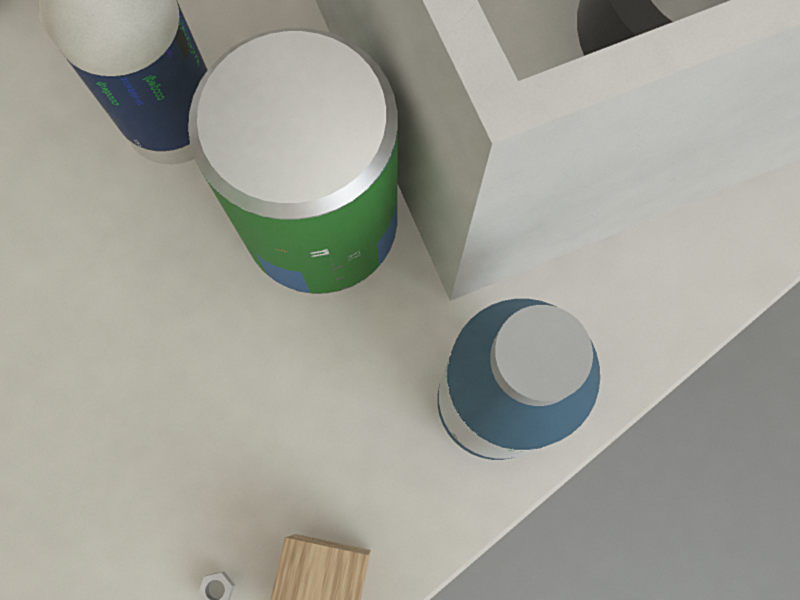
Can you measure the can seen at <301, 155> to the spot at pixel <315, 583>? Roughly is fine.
Estimated: 17 centimeters.
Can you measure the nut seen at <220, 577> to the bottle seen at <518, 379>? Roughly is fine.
Estimated: 17 centimeters.
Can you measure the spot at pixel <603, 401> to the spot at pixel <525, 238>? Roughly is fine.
Estimated: 9 centimeters.
